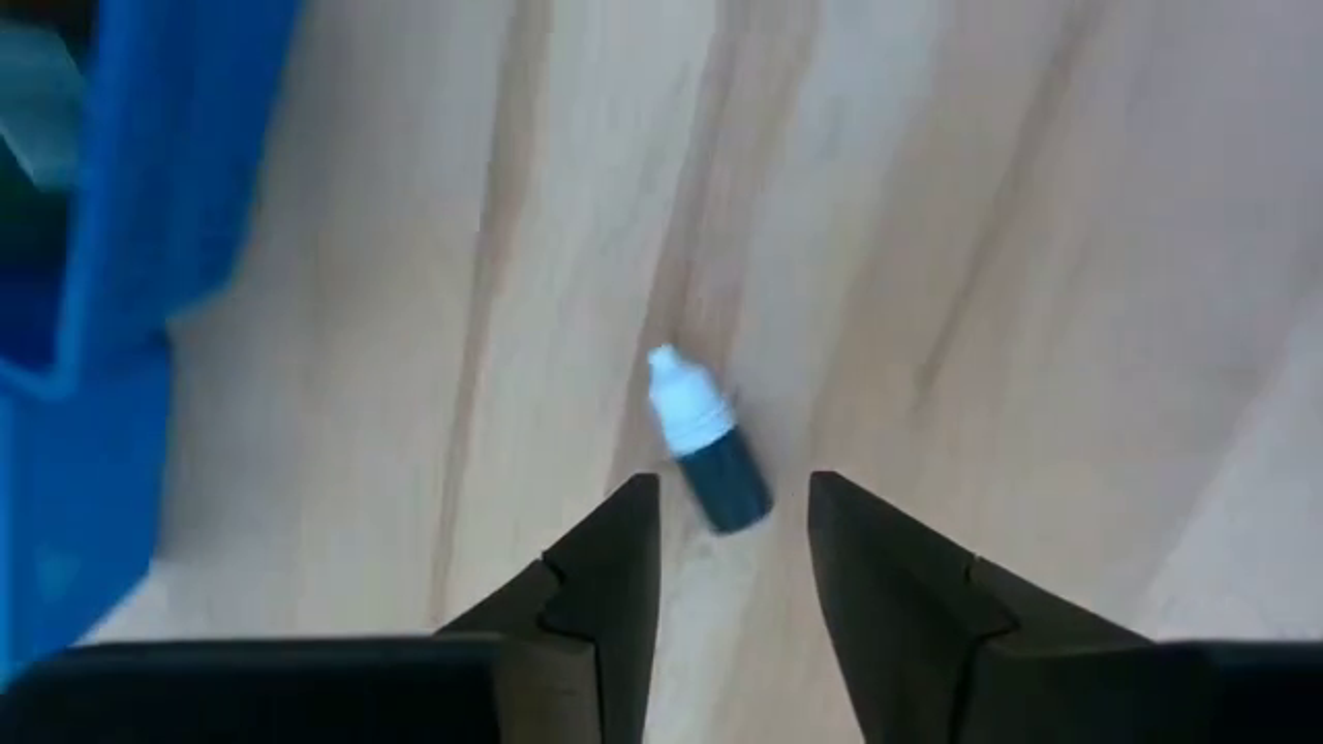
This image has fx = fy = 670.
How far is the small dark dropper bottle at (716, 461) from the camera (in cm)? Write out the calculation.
Physical size ≈ 5.2 cm
Edges: (659, 347), (749, 526)
Size in the image = √((749 - 659)² + (526 - 347)²) = 200 px
Distance from the camera = focal length × physical size / size in the image = 670 × 5.2 / 200 = 17.4 cm
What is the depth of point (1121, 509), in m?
0.17
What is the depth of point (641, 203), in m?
0.17
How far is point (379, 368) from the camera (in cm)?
19.8
